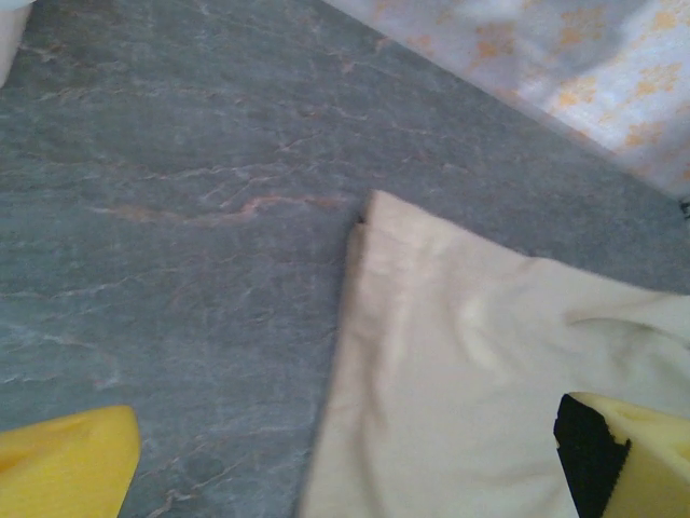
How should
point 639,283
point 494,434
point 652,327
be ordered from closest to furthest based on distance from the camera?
point 494,434, point 652,327, point 639,283

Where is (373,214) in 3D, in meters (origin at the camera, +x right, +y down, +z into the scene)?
(0.025, -0.034, 0.319)

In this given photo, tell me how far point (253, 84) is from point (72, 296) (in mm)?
217

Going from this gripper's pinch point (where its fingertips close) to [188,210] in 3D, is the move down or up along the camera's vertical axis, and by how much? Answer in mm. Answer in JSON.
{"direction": "up", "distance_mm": 67}

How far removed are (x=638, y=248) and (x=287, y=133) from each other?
1.590ft

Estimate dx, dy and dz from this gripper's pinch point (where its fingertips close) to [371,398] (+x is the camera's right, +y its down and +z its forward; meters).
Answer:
(0.019, 0.055, 0.180)

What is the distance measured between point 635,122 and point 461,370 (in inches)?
20.33

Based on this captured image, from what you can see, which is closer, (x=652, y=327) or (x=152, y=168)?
(x=152, y=168)

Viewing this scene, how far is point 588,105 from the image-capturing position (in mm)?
576

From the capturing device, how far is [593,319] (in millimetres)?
370

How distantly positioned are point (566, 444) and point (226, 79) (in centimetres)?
33.9

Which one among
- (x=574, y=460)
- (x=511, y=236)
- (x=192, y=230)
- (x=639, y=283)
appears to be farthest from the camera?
(x=639, y=283)

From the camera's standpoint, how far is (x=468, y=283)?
0.337 m

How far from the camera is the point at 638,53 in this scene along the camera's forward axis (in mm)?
507

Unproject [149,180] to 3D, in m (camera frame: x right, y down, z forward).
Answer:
(-0.124, -0.052, 0.275)

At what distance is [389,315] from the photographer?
295 mm

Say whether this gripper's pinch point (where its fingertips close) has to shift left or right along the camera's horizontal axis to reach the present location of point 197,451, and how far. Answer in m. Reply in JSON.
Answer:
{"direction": "left", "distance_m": 0.078}

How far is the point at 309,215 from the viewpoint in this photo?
0.323 meters

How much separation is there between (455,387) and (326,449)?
0.102 metres

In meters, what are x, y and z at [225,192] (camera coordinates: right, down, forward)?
(-0.080, -0.047, 0.297)

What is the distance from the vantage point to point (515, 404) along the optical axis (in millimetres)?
315

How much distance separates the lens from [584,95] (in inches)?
22.15

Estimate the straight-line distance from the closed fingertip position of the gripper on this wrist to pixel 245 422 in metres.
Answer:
0.170

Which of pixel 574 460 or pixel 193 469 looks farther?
pixel 193 469

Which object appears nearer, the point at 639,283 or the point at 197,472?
the point at 197,472

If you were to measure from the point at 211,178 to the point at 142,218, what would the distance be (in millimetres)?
56

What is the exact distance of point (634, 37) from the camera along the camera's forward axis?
490 mm
